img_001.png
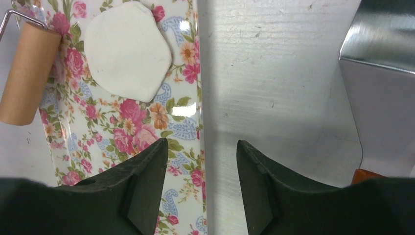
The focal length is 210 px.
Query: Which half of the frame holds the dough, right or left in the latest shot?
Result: left
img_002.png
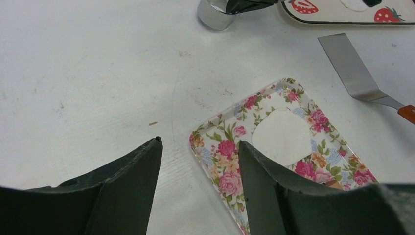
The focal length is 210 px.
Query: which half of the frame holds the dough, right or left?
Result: right
